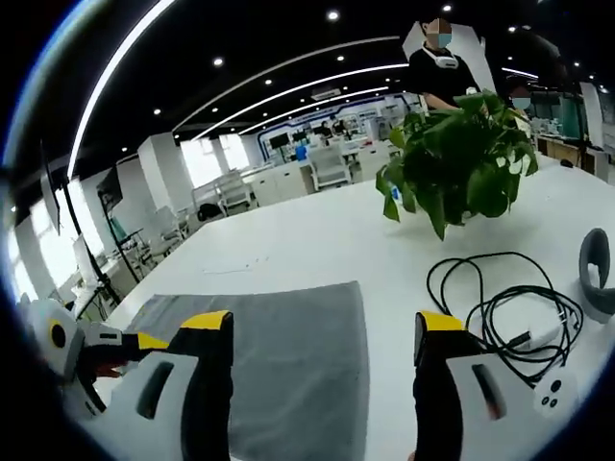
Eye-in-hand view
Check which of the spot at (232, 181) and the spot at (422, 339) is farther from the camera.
The spot at (232, 181).
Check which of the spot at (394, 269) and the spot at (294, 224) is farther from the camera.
The spot at (294, 224).
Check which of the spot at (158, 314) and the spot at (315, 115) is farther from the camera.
The spot at (315, 115).
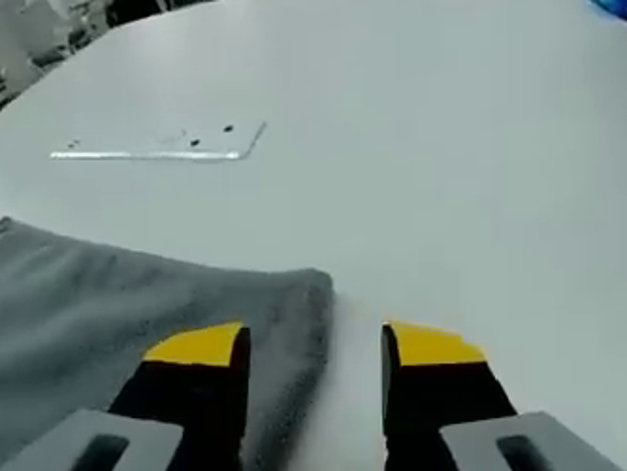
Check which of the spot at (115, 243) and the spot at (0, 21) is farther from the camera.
The spot at (0, 21).
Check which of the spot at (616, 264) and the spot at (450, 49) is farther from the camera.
The spot at (450, 49).
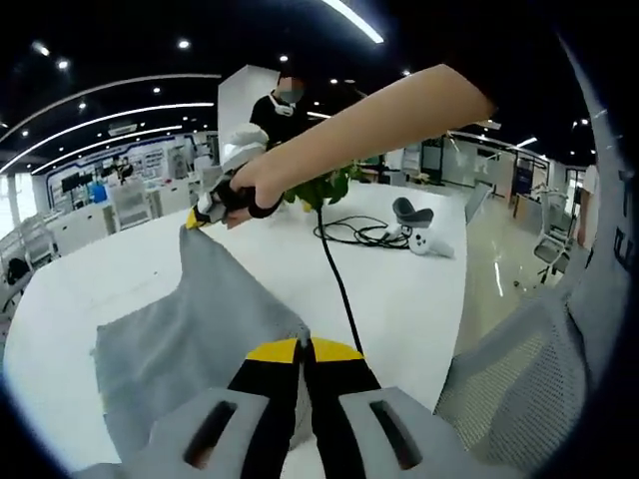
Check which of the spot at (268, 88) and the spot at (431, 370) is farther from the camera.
The spot at (268, 88).
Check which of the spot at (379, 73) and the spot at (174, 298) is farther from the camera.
The spot at (379, 73).
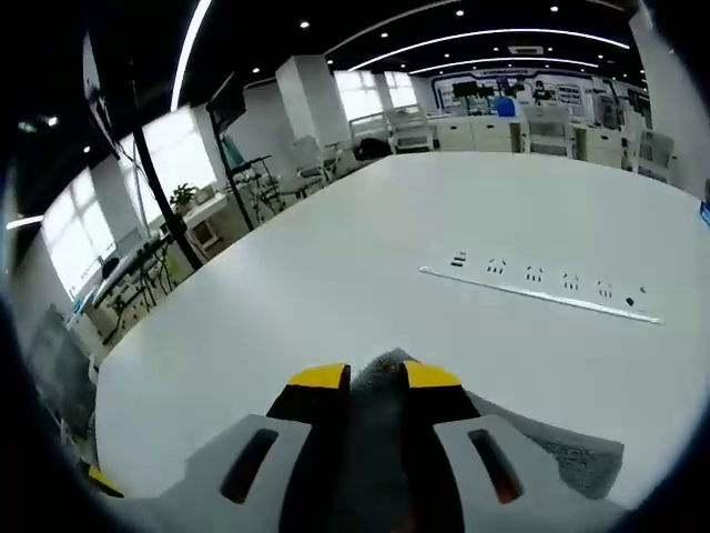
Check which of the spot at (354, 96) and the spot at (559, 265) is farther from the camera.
The spot at (354, 96).
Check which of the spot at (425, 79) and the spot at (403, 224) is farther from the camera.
The spot at (425, 79).
